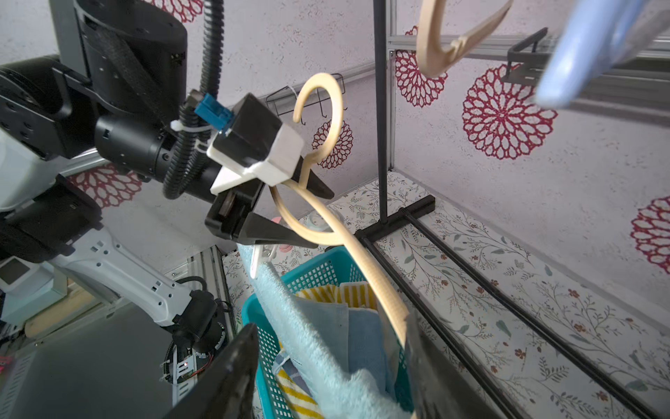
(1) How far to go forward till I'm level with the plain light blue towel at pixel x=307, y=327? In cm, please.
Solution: 7.8
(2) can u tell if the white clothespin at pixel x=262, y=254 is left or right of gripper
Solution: left
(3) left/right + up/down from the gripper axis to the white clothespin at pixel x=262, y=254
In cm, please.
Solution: 7.8 left and 7.0 down
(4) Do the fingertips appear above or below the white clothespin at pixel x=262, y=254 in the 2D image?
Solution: below
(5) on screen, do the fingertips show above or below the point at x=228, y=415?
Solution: above
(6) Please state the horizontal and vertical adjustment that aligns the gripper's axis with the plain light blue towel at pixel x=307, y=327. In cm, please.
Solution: 2.3 left and 9.5 down
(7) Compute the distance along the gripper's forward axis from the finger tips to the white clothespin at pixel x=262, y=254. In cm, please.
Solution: 14.2
